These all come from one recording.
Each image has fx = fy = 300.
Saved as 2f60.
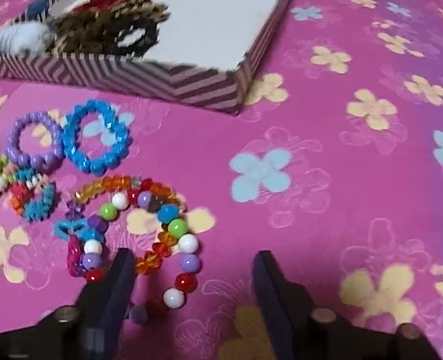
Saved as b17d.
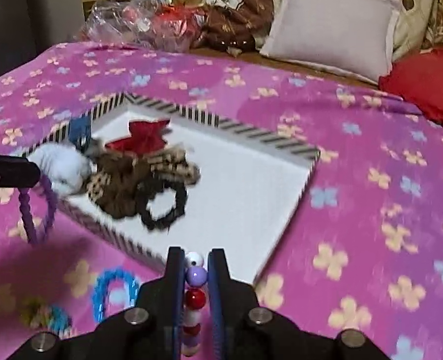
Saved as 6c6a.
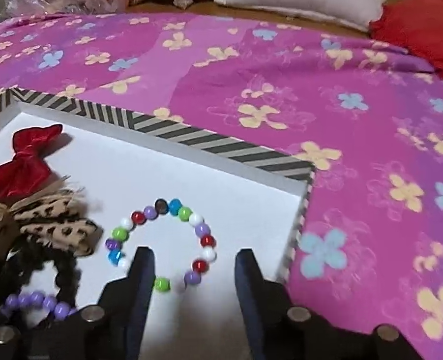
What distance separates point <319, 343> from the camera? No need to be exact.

7 cm

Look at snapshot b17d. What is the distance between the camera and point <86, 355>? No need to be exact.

6 cm

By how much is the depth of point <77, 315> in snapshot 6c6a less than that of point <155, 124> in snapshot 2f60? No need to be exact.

13 cm

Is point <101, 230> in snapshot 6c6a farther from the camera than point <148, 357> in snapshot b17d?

yes

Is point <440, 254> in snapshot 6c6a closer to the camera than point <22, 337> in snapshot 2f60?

no

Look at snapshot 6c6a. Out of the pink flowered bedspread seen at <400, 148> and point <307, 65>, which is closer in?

the pink flowered bedspread seen at <400, 148>

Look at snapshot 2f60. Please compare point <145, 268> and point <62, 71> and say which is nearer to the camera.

point <145, 268>

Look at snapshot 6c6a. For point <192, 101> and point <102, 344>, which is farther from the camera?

point <192, 101>

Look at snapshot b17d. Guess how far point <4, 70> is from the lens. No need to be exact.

113 cm

